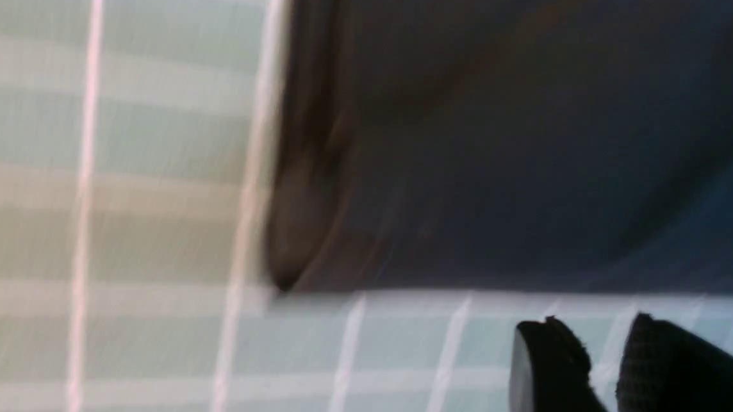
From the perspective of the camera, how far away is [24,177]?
0.528 ft

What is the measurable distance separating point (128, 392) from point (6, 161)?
0.085 metres

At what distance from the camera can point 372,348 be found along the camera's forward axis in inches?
9.07

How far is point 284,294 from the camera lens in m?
0.205

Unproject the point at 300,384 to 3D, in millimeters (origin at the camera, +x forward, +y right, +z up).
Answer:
(223, -26, -69)

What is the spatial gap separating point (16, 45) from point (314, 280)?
0.113 meters

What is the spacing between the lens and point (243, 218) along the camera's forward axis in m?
0.189

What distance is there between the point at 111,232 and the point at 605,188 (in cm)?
18.8

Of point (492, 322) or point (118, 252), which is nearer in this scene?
point (118, 252)

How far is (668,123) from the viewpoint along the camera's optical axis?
0.241 metres

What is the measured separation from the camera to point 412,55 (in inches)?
7.52

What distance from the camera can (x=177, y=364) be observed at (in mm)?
199

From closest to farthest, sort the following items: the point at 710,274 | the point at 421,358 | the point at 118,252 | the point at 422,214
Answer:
the point at 118,252 → the point at 422,214 → the point at 421,358 → the point at 710,274

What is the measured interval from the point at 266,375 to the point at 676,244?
0.641 ft

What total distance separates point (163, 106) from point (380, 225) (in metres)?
0.082

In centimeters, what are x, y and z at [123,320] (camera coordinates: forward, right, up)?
(18.6, -7.7, -3.7)

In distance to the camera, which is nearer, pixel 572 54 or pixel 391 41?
pixel 391 41

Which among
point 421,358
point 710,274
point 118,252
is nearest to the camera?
point 118,252

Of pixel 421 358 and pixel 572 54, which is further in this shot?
pixel 421 358

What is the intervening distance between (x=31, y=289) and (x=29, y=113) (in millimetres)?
52

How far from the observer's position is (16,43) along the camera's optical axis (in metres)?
0.151

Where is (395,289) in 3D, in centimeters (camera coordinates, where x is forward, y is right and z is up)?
(22.4, 1.1, -3.3)

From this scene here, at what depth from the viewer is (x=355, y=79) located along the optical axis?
0.610 ft
